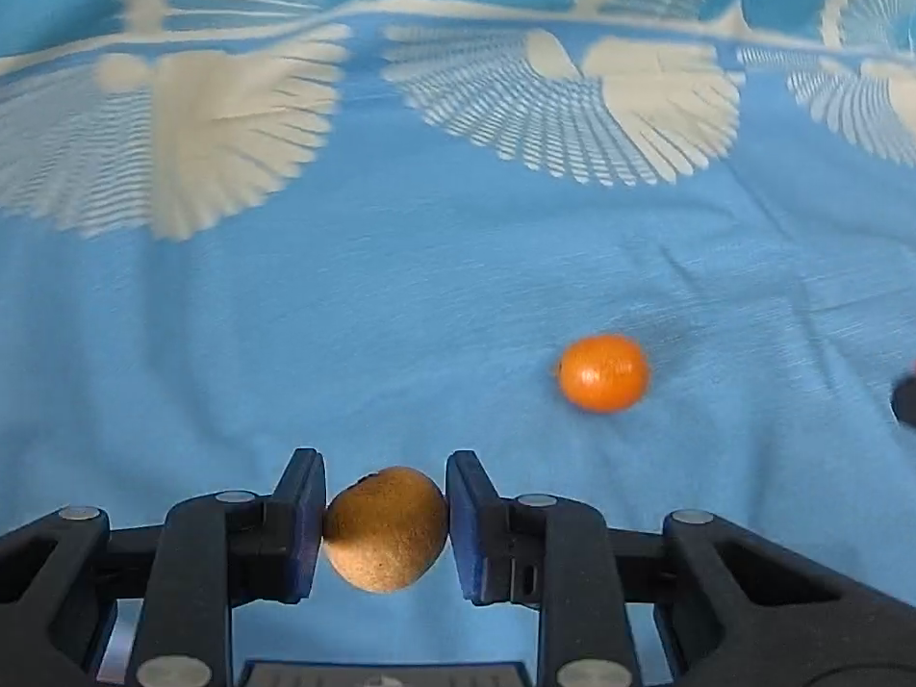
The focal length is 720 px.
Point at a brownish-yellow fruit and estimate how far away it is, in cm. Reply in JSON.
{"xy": [385, 530], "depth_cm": 13.5}
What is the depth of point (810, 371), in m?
0.320
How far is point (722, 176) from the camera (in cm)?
40.2
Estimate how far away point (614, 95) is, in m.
0.436
